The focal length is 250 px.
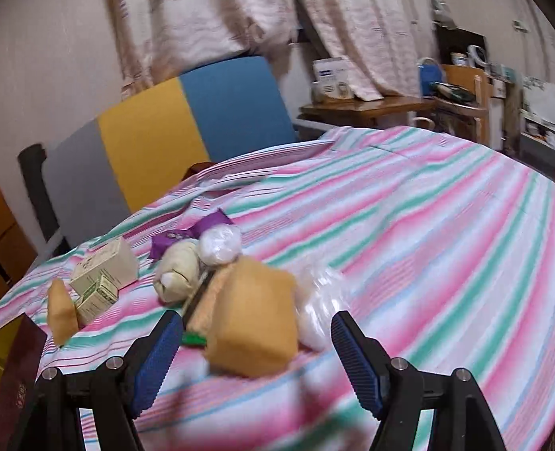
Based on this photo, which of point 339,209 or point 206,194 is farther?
point 206,194

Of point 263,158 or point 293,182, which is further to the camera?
point 263,158

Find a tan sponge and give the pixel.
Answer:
(255, 318)

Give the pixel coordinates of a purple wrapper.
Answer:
[189,233]

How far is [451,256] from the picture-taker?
0.21 m

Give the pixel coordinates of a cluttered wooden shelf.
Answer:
(377,105)

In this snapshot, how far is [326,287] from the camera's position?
0.18 metres

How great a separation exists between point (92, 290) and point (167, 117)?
0.79m

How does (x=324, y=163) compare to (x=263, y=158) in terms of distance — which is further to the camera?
(x=263, y=158)

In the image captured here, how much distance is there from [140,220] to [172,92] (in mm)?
679

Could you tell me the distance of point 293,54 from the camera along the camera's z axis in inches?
44.13

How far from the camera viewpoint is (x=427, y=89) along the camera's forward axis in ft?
4.31

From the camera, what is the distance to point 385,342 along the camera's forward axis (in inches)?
6.16

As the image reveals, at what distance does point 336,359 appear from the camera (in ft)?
0.51

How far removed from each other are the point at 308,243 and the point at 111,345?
0.828ft

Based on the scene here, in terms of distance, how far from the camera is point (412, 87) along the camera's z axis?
49.31 inches

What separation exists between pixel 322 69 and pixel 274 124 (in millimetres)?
423

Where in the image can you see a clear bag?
(317, 306)

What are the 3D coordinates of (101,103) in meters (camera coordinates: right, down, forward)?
(-0.842, -0.635, 0.867)

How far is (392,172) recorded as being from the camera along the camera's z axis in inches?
15.41

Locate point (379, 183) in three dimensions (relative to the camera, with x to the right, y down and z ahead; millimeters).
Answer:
(163, -68, 365)
